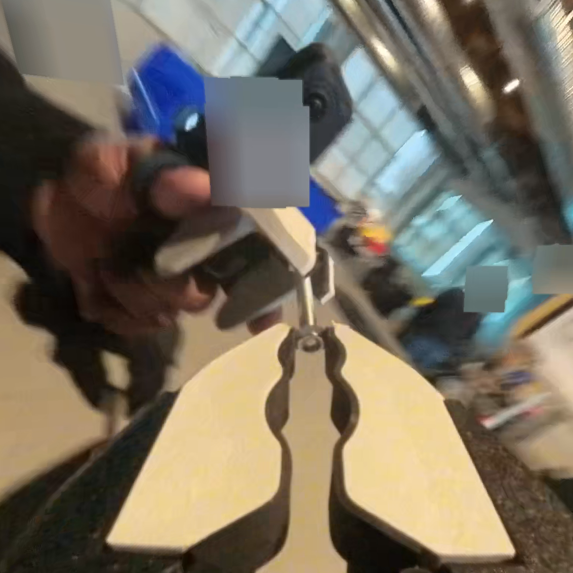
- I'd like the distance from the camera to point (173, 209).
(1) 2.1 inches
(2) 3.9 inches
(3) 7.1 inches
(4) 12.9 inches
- (3) 7.1 inches
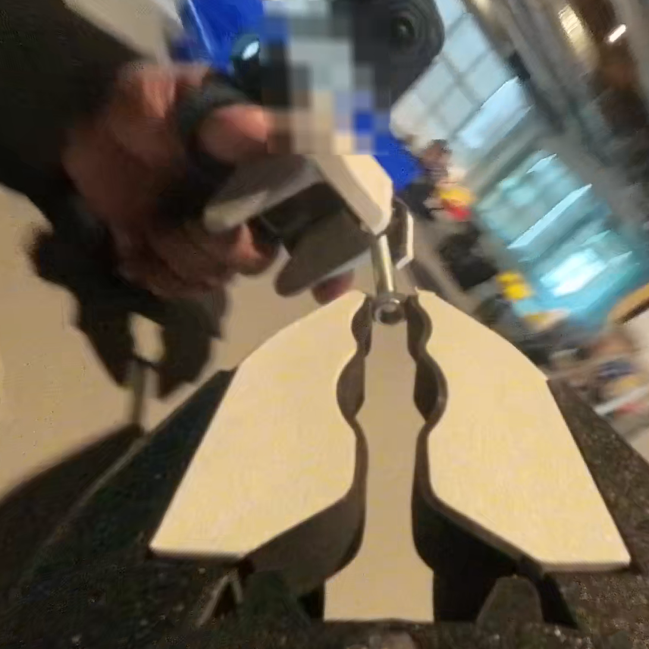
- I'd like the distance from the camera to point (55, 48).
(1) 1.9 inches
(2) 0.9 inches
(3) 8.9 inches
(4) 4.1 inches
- (3) 8.9 inches
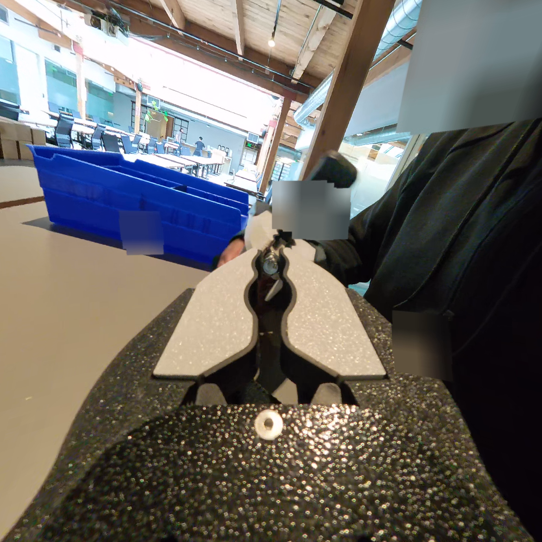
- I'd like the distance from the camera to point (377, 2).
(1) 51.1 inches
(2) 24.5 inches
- (1) 51.1 inches
